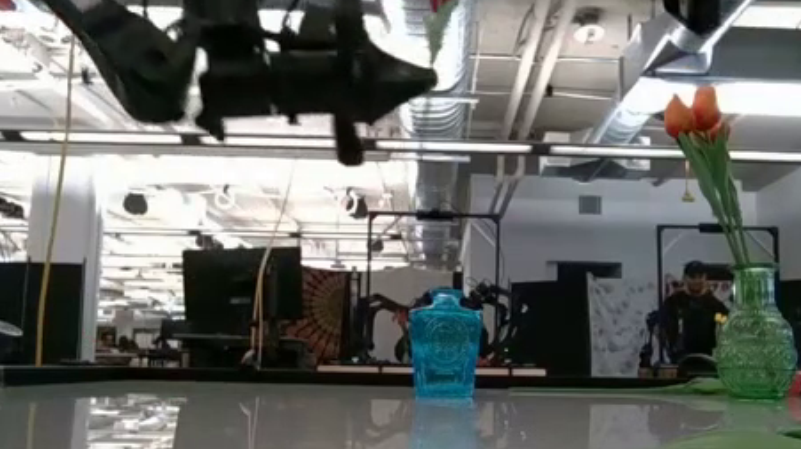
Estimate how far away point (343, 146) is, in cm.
58.3
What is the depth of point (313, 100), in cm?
52.2
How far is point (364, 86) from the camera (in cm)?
55.9
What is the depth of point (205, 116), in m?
0.499
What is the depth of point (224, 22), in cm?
49.6
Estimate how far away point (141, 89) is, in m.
0.460
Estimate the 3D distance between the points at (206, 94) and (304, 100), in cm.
8.1
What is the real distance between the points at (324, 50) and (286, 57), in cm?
3.6
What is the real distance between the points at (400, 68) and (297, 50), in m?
0.094
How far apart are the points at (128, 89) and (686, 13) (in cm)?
44.3
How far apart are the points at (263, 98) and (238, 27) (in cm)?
6.4
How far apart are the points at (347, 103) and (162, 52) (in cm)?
15.9
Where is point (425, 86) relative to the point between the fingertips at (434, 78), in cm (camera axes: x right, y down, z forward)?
-0.8, 1.0, -0.7
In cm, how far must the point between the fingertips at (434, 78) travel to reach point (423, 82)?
1.8
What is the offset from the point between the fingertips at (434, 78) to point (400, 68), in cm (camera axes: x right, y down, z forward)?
-3.1, -0.2, -2.0
